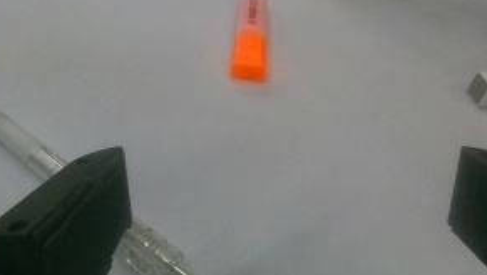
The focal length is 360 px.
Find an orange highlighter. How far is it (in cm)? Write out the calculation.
Pixel: (248, 67)
Opposite edges: (237, 36), (266, 37)
Apparent span = √((266 − 237)² + (37 − 36)²) = 29 px
Real span ≈ 2.1 cm
Depth = focal length × real span / apparent span = 360 × 2.1 / 29 = 26.1 cm
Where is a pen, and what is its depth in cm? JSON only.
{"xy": [146, 252], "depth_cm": 14.8}
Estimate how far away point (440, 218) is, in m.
0.18
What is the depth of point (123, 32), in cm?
26.6
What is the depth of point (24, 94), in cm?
20.6
